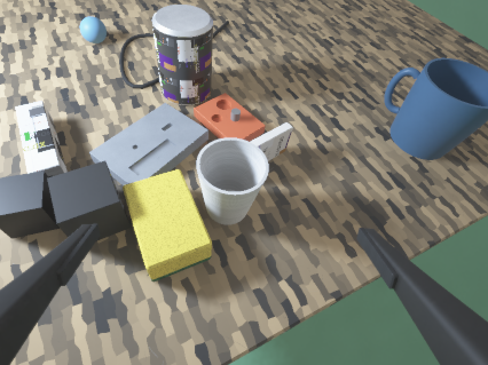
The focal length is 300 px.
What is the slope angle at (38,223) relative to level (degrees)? 90
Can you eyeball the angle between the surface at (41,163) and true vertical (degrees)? 89
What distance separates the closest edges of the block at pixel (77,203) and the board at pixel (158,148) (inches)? 0.3
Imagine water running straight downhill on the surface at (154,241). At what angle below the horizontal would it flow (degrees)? 0
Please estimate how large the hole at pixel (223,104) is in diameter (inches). 0.8
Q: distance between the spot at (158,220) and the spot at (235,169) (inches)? 3.8
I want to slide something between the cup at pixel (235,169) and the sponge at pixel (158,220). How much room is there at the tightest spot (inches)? 0.4
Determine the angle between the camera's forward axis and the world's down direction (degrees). 36
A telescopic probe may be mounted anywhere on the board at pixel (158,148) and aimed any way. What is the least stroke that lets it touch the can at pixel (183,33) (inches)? 0.7
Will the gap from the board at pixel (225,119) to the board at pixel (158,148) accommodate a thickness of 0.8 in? No.
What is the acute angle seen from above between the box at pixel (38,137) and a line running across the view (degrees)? 61
